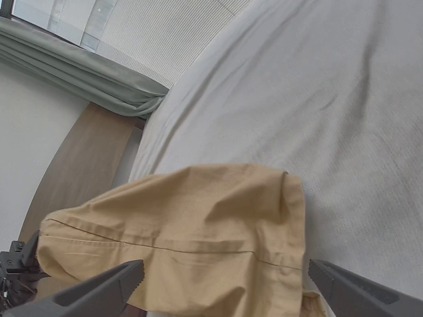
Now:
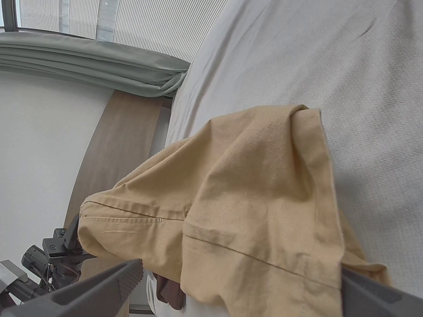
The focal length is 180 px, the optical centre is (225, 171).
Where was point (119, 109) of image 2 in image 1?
[91, 123]
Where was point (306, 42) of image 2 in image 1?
[277, 104]
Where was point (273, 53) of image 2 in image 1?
[248, 106]
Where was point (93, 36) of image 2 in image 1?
[78, 40]
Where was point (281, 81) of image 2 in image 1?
[252, 133]
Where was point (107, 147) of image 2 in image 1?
[73, 159]
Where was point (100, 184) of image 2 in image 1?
[61, 198]
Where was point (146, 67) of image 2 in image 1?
[125, 85]
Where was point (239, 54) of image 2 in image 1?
[218, 97]
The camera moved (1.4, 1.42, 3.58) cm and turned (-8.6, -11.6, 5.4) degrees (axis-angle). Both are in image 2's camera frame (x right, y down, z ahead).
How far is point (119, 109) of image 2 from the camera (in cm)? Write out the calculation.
Same point in image 1: (91, 123)
Lens distortion: too large to triangulate
Depth by eye ≈ 112.1 cm
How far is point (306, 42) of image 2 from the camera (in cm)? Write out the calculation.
Same point in image 1: (277, 104)
Lens distortion: too large to triangulate
Depth by eye ≈ 18.6 cm
